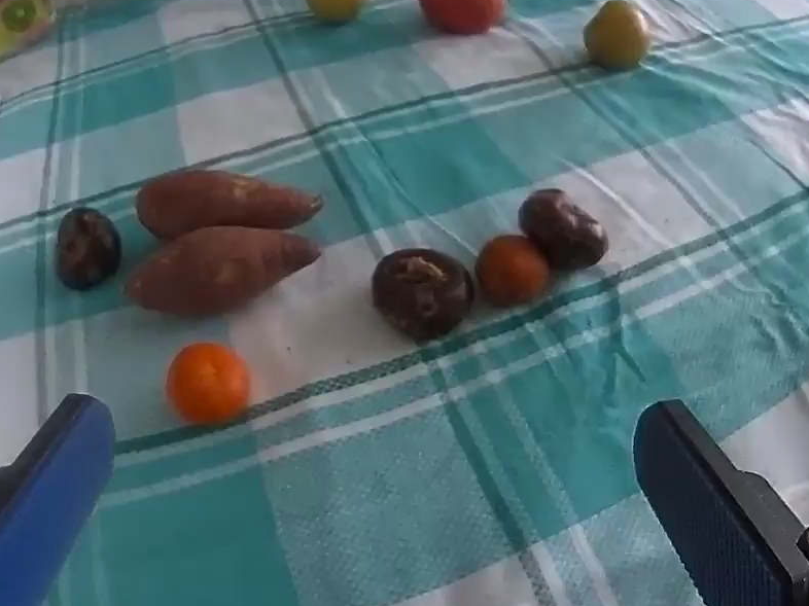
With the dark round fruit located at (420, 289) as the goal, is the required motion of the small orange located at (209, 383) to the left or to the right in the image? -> right
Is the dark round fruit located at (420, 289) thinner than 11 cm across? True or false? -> true
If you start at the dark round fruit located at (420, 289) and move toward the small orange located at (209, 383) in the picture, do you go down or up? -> down
